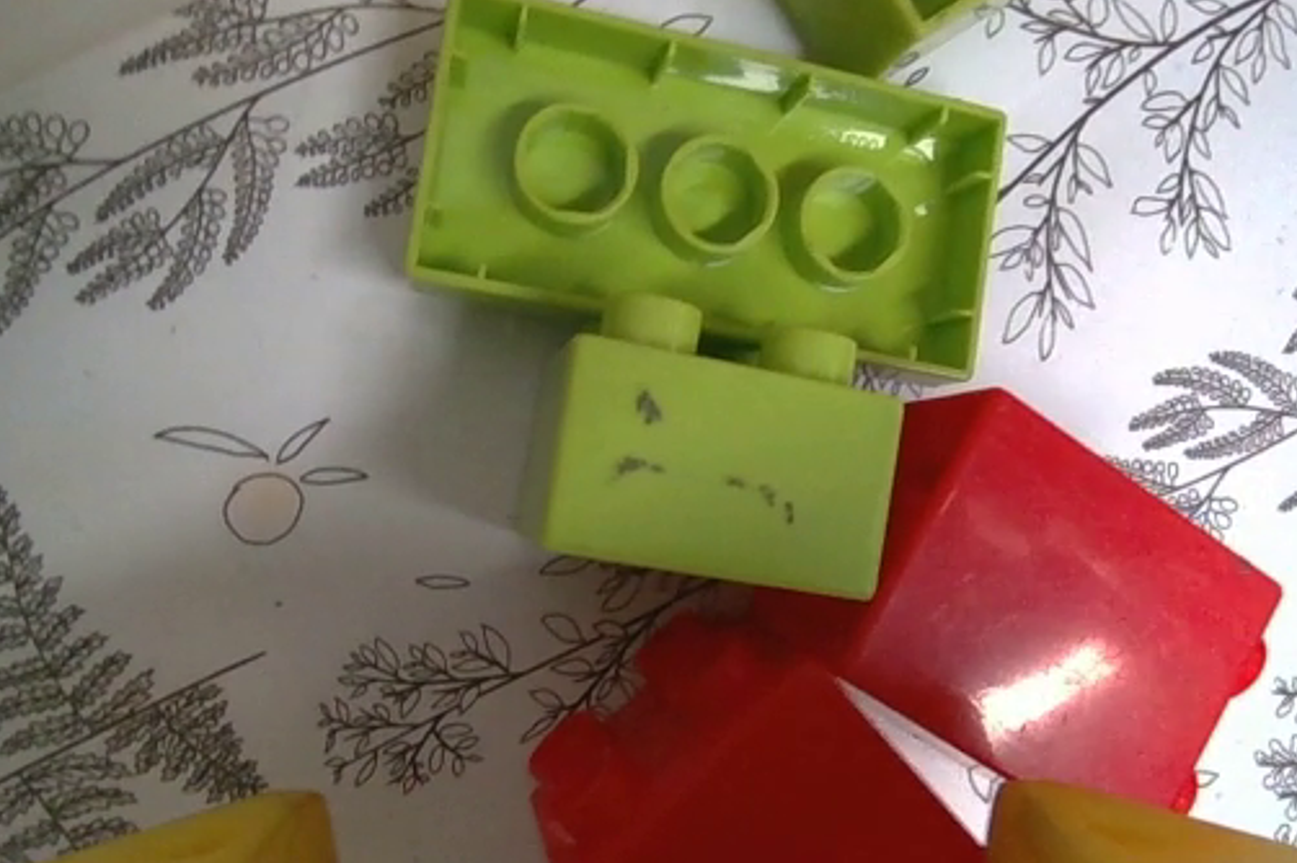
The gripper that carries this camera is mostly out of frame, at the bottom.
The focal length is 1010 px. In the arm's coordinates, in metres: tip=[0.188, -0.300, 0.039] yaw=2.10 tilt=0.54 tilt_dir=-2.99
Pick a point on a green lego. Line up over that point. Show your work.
Green lego: pixel (678, 461)
Spot straight below the gripper: (658, 832)
Gap right in the image ≈ 0.000 m
Gap up in the image ≈ 0.034 m
Image right, in the arm's axes = (cos(yaw), sin(yaw)) = (cos(2.10), sin(2.10)) = (-0.505, 0.863)
Image up, in the arm's axes = (-sin(yaw), cos(yaw)) = (-0.863, -0.505)
Move = gap right × image right + gap up × image up = 0.000 × (-0.505, 0.863) + 0.034 × (-0.863, -0.505) = (-0.029, -0.017) m
New position = tip + move = (0.188, -0.300) + (-0.029, -0.017) = (0.159, -0.317) m
Distance to move = √((-0.029)² + (-0.017)²) = 0.034 m
Lined up already (within 0.02 m)? 0.034 ≥ 0.02, so no
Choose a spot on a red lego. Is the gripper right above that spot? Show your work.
Red lego: pixel (747, 848)
Spot straight below the gripper: (658, 832)
Gap right in the image ≈ 0.007 m
Gap up in the image ≈ 0.000 m
Image right, in the arm's axes = (cos(yaw), sin(yaw)) = (cos(2.10), sin(2.10)) = (-0.505, 0.863)
Image up, in the arm's axes = (-sin(yaw), cos(yaw)) = (-0.863, -0.505)
Move = gap right × image right + gap up × image up = 0.007 × (-0.505, 0.863) + 0.000 × (-0.863, -0.505) = (-0.004, 0.006) m
New position = tip + move = (0.188, -0.300) + (-0.004, 0.006) = (0.184, -0.294) m
Distance to move = √((-0.004)² + 0.006²) = 0.007 m
Lined up (within 0.02 m)? 0.007 < 0.02, so yes
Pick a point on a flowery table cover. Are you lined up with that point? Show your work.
Flowery table cover: pixel (161, 546)
Spot straight below the gripper: (658, 832)
Gap right in the image ≈ -0.050 m
Gap up in the image ≈ 0.027 m
Image right, in the arm's axes = (cos(yaw), sin(yaw)) = (cos(2.10), sin(2.10)) = (-0.505, 0.863)
Image up, in the arm's axes = (-sin(yaw), cos(yaw)) = (-0.863, -0.505)
Move = gap right × image right + gap up × image up = -0.050 × (-0.505, 0.863) + 0.027 × (-0.863, -0.505) = (0.002, -0.057) m
New position = tip + move = (0.188, -0.300) + (0.002, -0.057) = (0.190, -0.357) m
Distance to move = √(0.002² + (-0.057)²) = 0.057 m
Lined up (within 0.02 m)? 0.057 ≥ 0.02, so no
